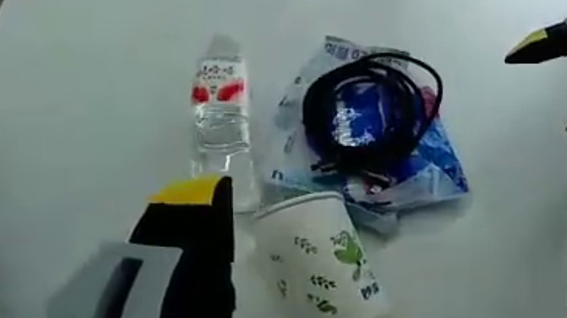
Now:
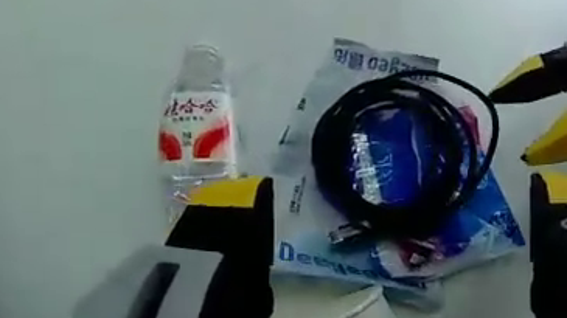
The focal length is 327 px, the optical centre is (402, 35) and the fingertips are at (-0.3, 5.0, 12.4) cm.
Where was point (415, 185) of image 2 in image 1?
[379, 134]
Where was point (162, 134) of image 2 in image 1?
[194, 88]
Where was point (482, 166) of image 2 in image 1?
[428, 122]
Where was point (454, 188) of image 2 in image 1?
[407, 136]
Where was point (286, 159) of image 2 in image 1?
[284, 116]
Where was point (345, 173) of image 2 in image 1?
[327, 125]
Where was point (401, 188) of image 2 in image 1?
[368, 136]
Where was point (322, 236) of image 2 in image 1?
[305, 168]
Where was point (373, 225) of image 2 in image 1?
[344, 160]
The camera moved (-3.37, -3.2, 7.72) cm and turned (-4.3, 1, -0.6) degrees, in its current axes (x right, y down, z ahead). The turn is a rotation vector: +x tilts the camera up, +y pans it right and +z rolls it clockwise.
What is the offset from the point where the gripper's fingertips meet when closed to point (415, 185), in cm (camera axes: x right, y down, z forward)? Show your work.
In image 1: (379, 134)
Lens distortion: too large to triangulate
Estimated depth ~ 19.7 cm
Right of the camera ~ 0.9 cm
Down from the camera ~ 9.8 cm
From the fingertips = (right, down, depth) - fingertips = (0.9, 9.8, 19.7) - (-0.3, 5.0, 12.4) = (1.2, 4.8, 7.3) cm
Between the fingers? no
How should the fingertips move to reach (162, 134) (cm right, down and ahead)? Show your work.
In image 1: (194, 88)
Lens distortion: too large to triangulate
Estimated depth ~ 13.9 cm
Right of the camera ~ -13.3 cm
Down from the camera ~ 5.5 cm
From the fingertips = (right, down, depth) - fingertips = (-13.3, 5.5, 13.9) - (-0.3, 5.0, 12.4) = (-13.0, 0.5, 1.5) cm
Between the fingers? no
